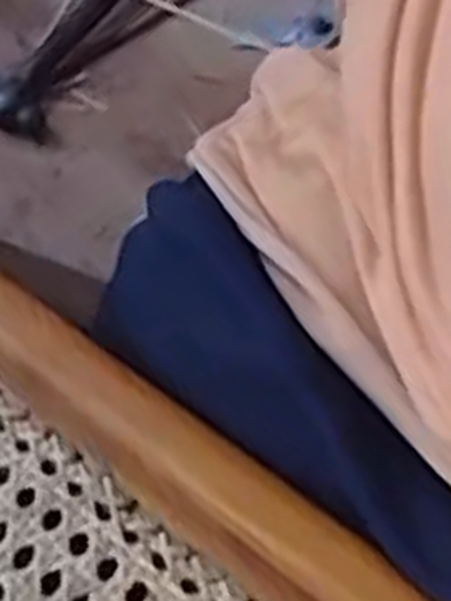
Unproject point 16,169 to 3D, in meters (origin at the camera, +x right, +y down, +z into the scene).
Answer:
(-0.106, -0.066, 0.548)

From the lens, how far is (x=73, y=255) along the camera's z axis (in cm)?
52.6

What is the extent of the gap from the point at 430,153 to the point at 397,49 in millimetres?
43

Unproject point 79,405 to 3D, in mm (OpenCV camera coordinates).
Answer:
(-53, 38, 402)

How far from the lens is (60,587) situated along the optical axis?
38.3 cm

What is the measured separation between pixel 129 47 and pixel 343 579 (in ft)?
1.06

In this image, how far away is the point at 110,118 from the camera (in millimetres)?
568

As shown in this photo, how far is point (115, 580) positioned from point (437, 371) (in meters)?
0.13

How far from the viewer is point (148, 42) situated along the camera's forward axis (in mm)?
588

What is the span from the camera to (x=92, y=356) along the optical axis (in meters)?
0.41

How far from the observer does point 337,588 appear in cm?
37.1

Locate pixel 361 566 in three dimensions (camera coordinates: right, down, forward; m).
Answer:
(0.043, 0.085, 0.373)

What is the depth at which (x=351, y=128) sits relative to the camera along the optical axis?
37.1cm

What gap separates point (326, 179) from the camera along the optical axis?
392 mm

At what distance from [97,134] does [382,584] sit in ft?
0.94

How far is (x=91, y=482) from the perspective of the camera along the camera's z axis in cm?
39.1
